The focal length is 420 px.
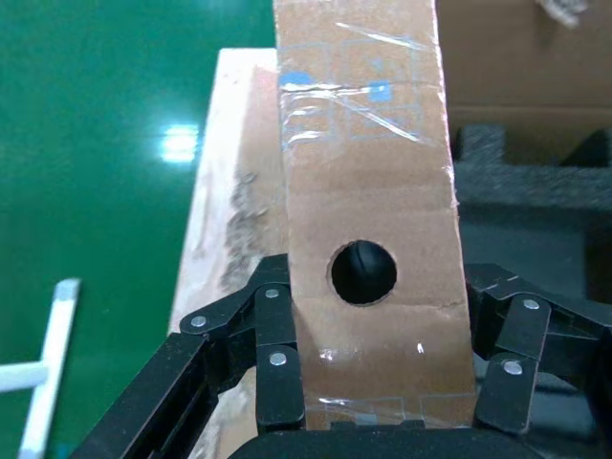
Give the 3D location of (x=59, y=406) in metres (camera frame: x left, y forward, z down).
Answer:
(0.285, 0.491, 0.206)

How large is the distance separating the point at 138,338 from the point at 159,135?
243 millimetres

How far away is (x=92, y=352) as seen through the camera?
1.615 feet

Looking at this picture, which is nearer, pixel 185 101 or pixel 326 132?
pixel 326 132

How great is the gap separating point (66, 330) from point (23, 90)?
324 millimetres

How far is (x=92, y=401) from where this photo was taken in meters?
0.48

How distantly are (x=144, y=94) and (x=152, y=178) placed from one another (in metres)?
0.11

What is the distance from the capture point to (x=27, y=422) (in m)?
0.50

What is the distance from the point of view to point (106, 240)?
511 millimetres

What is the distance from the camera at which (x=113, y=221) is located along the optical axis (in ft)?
1.68

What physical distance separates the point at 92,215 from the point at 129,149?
0.303 ft

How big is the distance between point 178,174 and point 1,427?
0.36 meters

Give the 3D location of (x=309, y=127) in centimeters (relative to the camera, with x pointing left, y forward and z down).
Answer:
(-0.1, 12.8, -3.1)

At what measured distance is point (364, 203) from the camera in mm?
125

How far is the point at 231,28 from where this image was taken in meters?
0.52

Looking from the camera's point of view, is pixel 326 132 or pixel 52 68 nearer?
pixel 326 132

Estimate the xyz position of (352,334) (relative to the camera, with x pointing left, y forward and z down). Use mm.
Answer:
(-14, 122, 31)

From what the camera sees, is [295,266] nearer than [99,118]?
Yes

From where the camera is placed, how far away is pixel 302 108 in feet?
0.42

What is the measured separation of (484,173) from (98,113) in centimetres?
46.7

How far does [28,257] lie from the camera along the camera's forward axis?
20.77 inches
